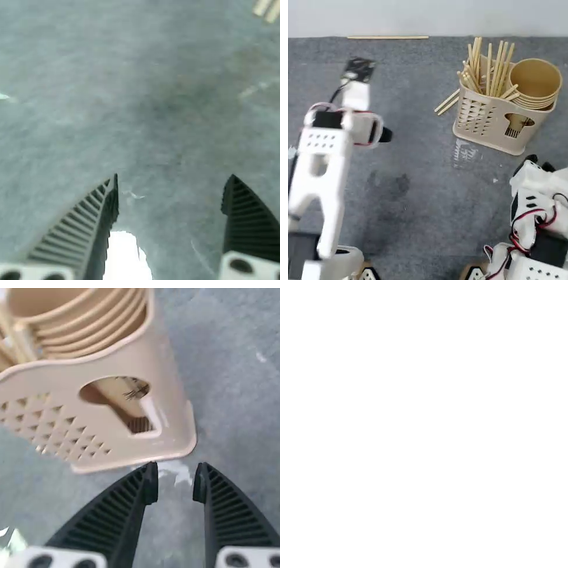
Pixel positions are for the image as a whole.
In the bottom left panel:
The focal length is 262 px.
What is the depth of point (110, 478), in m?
0.29
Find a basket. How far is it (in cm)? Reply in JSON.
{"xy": [121, 434], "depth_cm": 22.4}
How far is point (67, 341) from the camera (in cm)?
13.6
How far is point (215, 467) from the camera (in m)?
0.27
